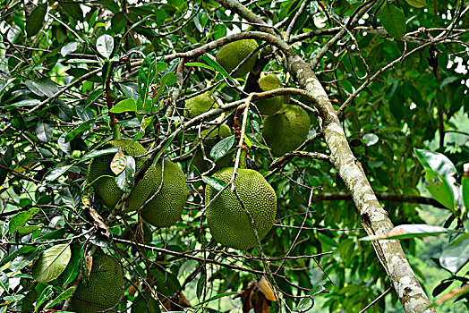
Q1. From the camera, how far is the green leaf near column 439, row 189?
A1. From the viewpoint of this photo, the green leaf near column 439, row 189 is 1.70m away.

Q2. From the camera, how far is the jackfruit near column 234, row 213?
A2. From the viewpoint of this photo, the jackfruit near column 234, row 213 is 2.71m away.

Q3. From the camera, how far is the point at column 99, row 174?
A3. From the viewpoint of this photo, the point at column 99, row 174 is 2.75m away.

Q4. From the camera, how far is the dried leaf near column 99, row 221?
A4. From the viewpoint of this photo, the dried leaf near column 99, row 221 is 2.62m away.

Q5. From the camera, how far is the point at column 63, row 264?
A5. From the viewpoint of this photo, the point at column 63, row 264 is 2.58m away.

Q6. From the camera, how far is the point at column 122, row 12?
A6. From the viewpoint of this photo, the point at column 122, row 12 is 3.70m away.

